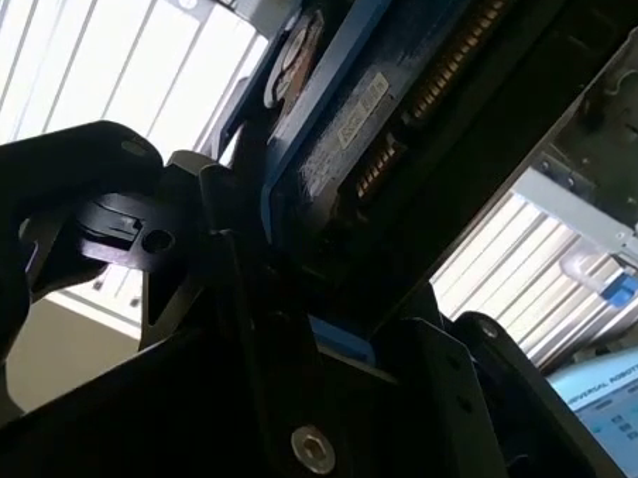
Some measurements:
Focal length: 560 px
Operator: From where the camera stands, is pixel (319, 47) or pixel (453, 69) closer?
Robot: Pixel (453, 69)
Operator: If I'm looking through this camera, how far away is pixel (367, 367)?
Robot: About 10.2cm
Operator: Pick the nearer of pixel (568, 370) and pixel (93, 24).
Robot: Pixel (93, 24)
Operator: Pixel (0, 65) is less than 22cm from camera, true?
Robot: No
